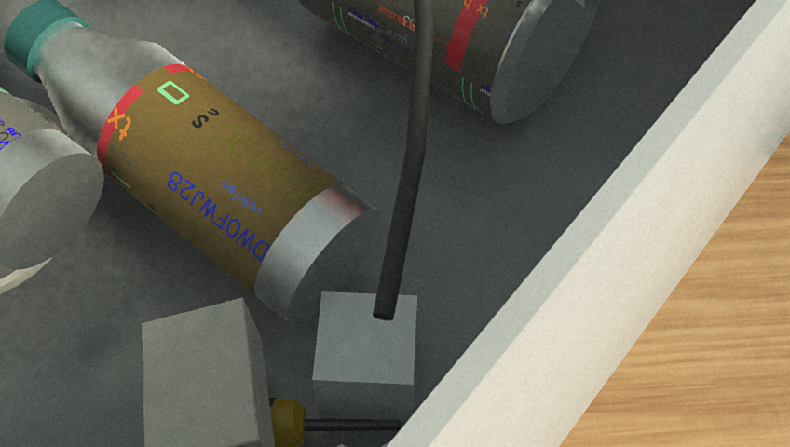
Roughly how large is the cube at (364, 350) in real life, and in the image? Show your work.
Real size ≈ 4.4 cm
Endpoints: (361, 418), (367, 293)
Apparent size = sqrt((367 - 361)^2 + (418 - 293)^2) = 125 px
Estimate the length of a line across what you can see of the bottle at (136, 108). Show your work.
Real size ≈ 15.9 cm
Endpoints: (18, 13), (349, 279)
Apparent size = sqrt((349 - 18)^2 + (279 - 13)^2) = 425 px
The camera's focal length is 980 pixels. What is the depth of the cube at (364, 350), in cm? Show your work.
Distance = focal length * real size / apparent size = 980 * 4.4 / 125 = 34.5 cm
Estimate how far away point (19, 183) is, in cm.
30.7
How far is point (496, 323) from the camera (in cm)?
17.4
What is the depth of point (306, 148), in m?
0.405
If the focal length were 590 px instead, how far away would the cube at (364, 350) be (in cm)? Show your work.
Distance = focal length * real size / apparent size = 590 * 4.4 / 125 = 20.8 cm
